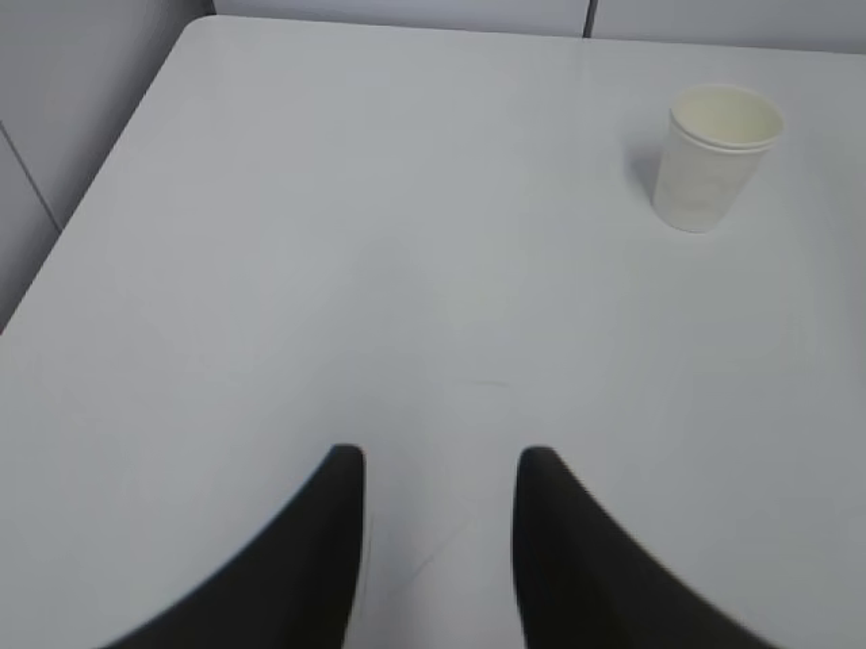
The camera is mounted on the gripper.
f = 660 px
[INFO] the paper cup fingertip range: 43.9 centimetres
